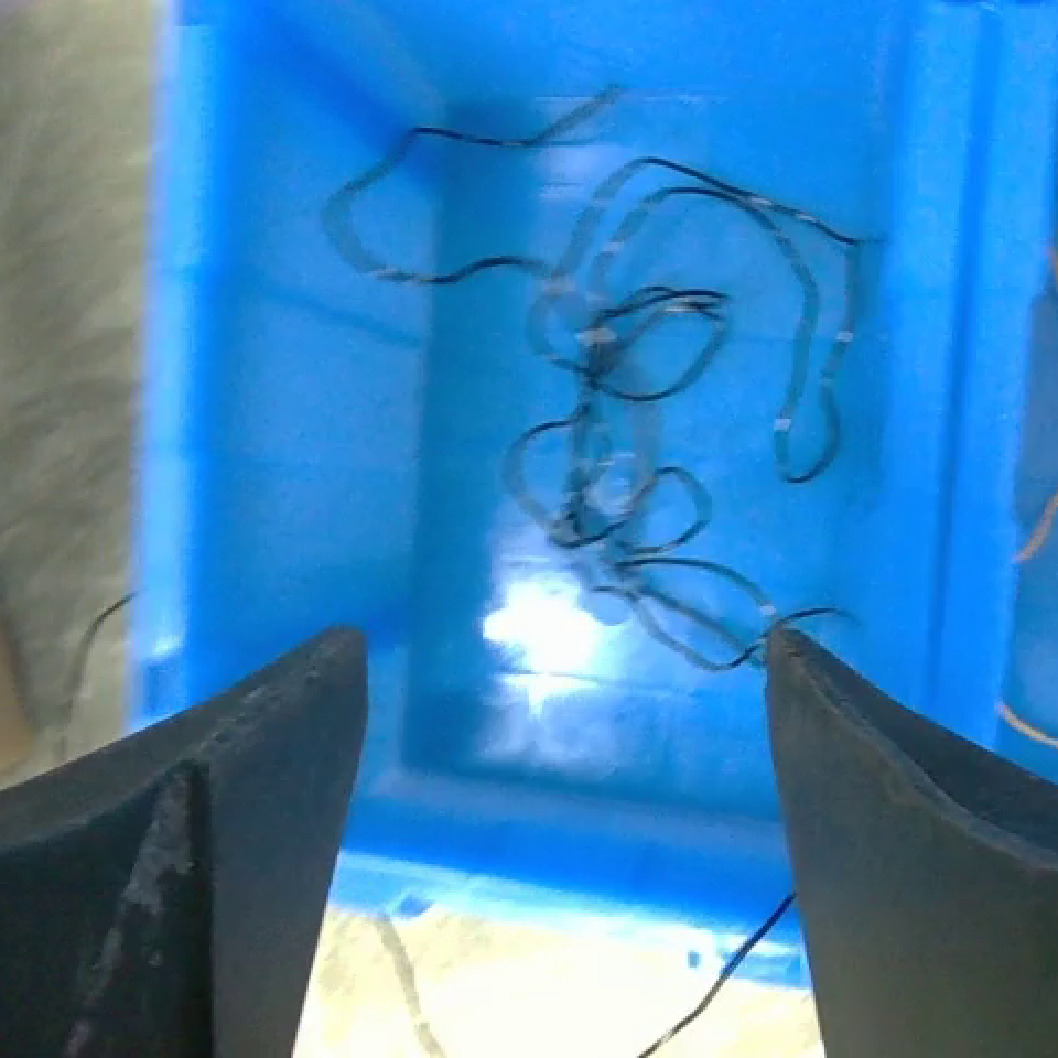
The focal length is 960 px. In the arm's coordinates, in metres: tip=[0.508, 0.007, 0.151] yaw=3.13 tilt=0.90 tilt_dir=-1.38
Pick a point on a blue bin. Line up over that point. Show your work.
Blue bin: pixel (563, 803)
Spot straight below the gripper: (684, 593)
Error right in the image ≈ -0.035 m
Error up in the image ≈ -0.062 m
Image right, in the arm's axes = (cos(yaw), sin(yaw)) = (cos(3.13), sin(3.13)) = (-1.000, 0.012)
Image up, in the arm's axes = (-sin(yaw), cos(yaw)) = (-0.012, -1.000)
Move = error right × image right + error up × image up = -0.035 × (-1.000, 0.012) + (-0.062) × (-0.012, -1.000) = (0.036, 0.062) m
Target = tip + move = (0.508, 0.007) + (0.036, 0.062) = (0.544, 0.069) m
Length of the move = √(0.036² + 0.062²) = 0.072 m
Already lined up (within 0.02 m)? 0.072 ≥ 0.02, so no
